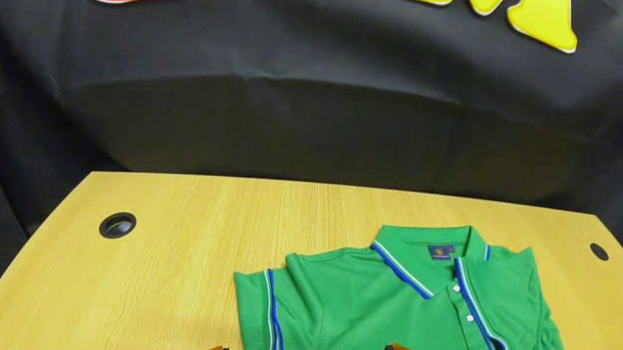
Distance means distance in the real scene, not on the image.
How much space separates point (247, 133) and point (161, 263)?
0.768 ft

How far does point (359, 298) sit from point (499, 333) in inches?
6.24

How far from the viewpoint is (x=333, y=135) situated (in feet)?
1.443

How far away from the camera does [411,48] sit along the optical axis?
1.205 feet

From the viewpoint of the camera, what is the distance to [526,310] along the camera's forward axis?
26.1cm

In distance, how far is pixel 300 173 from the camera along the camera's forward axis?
475 mm

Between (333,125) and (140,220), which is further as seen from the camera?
(333,125)

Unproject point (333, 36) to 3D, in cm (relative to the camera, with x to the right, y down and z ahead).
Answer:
(2.8, -20.4, 36.5)

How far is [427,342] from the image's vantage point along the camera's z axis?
237 mm

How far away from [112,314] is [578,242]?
703 millimetres

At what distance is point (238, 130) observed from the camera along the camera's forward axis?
0.433 metres

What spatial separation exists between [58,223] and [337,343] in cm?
40.2

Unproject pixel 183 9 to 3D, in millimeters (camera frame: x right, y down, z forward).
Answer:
(-164, -259, 334)

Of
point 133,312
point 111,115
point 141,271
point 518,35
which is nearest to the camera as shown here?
point 133,312

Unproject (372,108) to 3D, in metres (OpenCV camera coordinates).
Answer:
(0.082, -0.106, 0.415)

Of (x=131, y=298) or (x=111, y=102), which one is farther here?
(x=111, y=102)

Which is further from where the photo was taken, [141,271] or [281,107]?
[281,107]

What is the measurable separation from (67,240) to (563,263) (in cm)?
70.8

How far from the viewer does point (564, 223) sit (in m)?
0.456

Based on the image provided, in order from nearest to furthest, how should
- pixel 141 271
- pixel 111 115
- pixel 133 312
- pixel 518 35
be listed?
1. pixel 133 312
2. pixel 141 271
3. pixel 518 35
4. pixel 111 115

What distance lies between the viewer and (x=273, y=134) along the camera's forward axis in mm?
439

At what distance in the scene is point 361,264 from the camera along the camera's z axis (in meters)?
0.331

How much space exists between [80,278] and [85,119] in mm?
290
